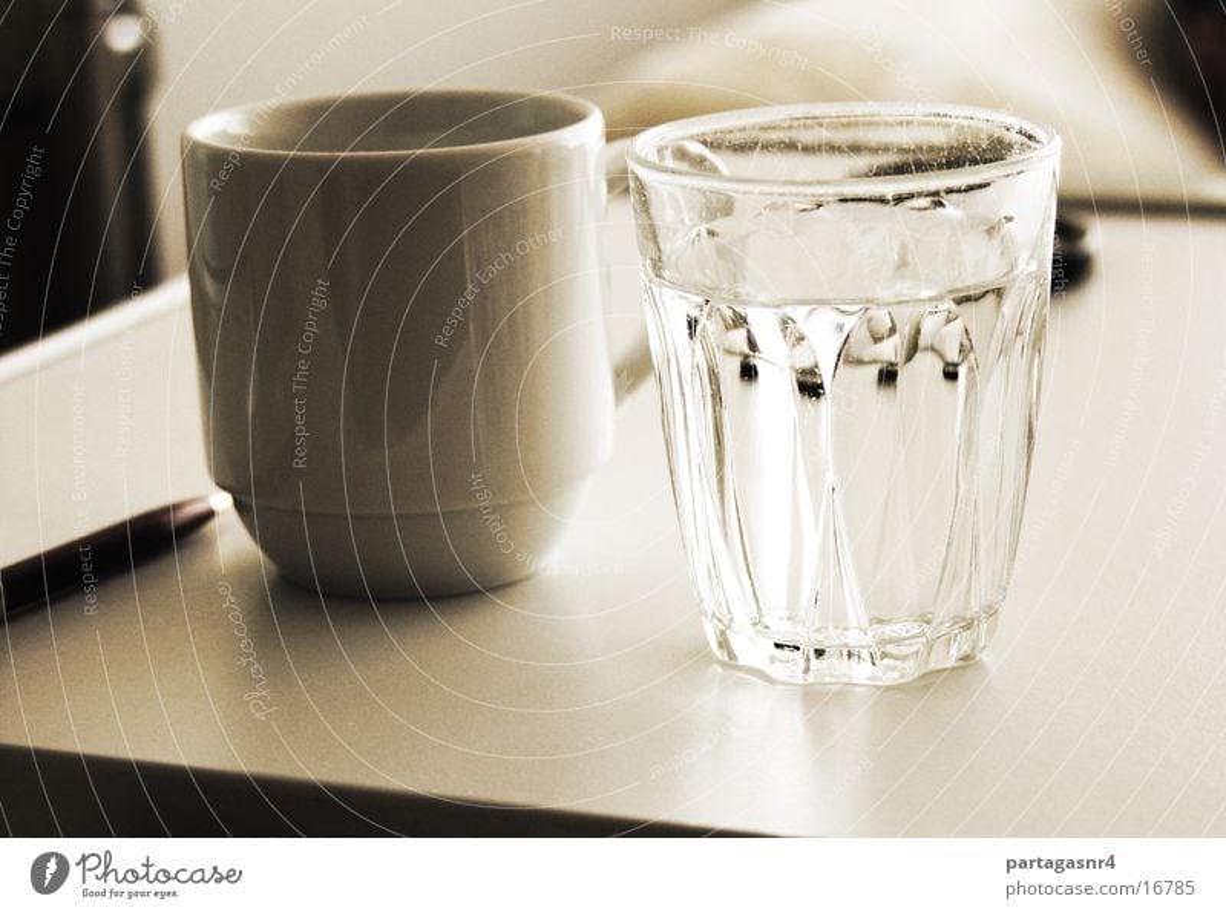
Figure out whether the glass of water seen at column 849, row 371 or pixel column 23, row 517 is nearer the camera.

glass of water seen at column 849, row 371

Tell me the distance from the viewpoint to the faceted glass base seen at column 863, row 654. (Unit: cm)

37.3

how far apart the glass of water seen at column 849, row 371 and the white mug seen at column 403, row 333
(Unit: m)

0.079

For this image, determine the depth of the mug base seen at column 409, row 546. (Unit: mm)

393

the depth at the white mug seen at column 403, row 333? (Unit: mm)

381

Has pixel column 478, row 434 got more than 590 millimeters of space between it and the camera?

no

